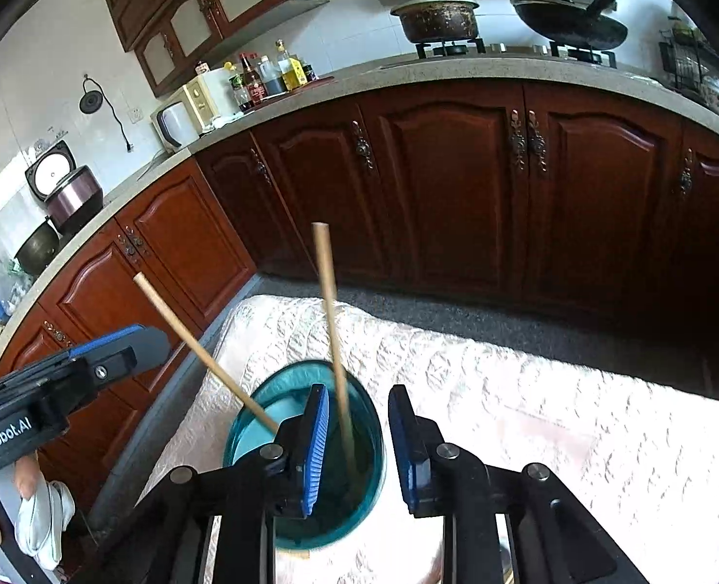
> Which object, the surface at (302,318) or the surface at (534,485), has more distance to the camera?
The surface at (302,318).
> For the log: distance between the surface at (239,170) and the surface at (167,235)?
Approximately 391 mm.
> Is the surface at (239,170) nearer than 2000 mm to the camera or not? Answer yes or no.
Yes.
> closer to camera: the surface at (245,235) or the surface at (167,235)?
The surface at (167,235).
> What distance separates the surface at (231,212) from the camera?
Approximately 1211 mm.
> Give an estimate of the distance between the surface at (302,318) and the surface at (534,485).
Approximately 321 mm.
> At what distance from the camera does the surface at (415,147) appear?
Approximately 692 mm.
